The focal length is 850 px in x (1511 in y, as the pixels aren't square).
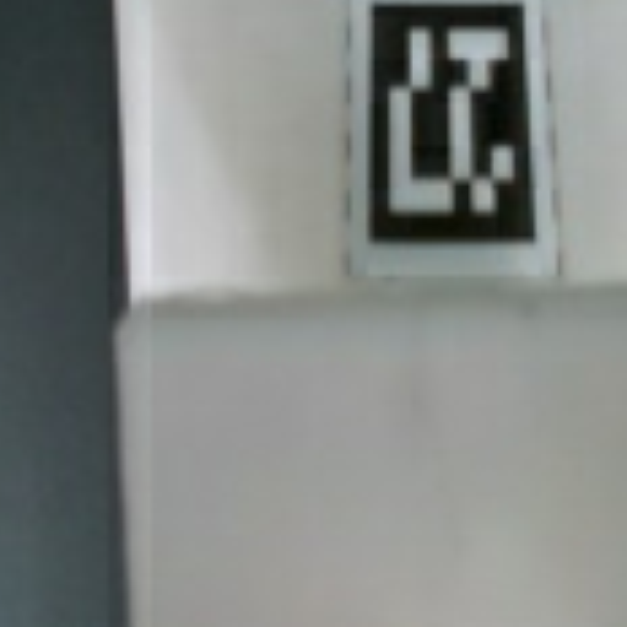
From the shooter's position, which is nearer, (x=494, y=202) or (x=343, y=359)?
(x=343, y=359)

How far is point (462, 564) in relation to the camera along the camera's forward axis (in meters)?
0.067

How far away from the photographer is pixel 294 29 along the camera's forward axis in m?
0.113

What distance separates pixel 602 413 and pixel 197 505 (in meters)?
0.032

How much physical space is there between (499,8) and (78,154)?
2.47 inches

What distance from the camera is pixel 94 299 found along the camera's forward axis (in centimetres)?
13.3

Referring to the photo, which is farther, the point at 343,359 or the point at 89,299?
the point at 89,299

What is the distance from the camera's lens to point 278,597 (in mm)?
68

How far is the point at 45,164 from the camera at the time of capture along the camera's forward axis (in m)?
0.130

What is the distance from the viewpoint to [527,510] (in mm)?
66

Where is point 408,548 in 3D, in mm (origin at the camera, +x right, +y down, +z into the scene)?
(7, 10, 67)

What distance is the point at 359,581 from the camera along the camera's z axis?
0.067m

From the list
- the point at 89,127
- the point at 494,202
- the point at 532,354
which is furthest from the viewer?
the point at 89,127

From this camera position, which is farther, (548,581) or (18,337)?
(18,337)

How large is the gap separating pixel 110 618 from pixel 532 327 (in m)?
0.093

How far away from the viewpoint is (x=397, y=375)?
65mm

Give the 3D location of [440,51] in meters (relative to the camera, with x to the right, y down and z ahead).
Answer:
(0.016, -0.019, 0.108)

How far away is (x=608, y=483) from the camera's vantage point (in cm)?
6.5

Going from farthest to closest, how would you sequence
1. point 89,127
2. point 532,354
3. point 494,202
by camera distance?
1. point 89,127
2. point 494,202
3. point 532,354

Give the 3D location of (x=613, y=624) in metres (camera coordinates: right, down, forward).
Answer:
(0.024, 0.014, 0.067)

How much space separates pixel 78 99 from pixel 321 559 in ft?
0.249
